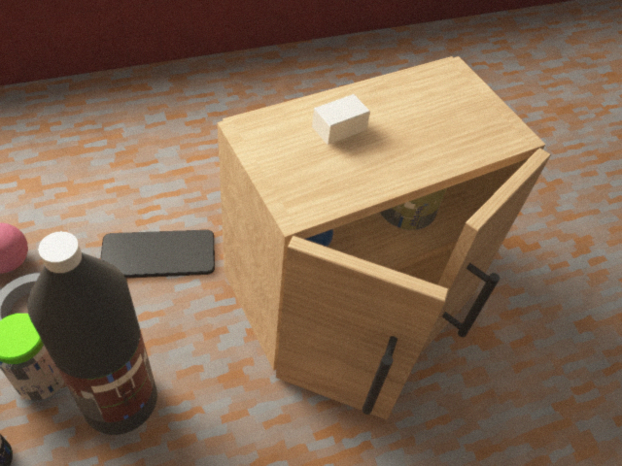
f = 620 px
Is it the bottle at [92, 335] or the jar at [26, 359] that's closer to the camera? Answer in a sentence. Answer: In the depth comparison of the bottle at [92, 335] and the jar at [26, 359], the closer one is the bottle.
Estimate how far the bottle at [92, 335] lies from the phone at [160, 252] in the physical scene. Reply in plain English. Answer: Straight-line distance, the phone at [160, 252] to the bottle at [92, 335]: 13.2 inches.
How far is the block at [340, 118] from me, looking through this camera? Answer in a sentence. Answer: In this image, the depth of the block at [340, 118] is roughly 24.5 inches.
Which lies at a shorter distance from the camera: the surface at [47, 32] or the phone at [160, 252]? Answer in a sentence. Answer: Of the surface at [47, 32] and the phone at [160, 252], nearest the camera position is the phone at [160, 252].
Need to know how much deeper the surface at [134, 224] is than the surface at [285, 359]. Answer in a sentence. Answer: Relative to the camera, the surface at [134, 224] is deeper than the surface at [285, 359] by 6.9 inches.
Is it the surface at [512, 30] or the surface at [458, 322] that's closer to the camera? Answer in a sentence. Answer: Of the surface at [458, 322] and the surface at [512, 30], the one nearer the lens is the surface at [458, 322].
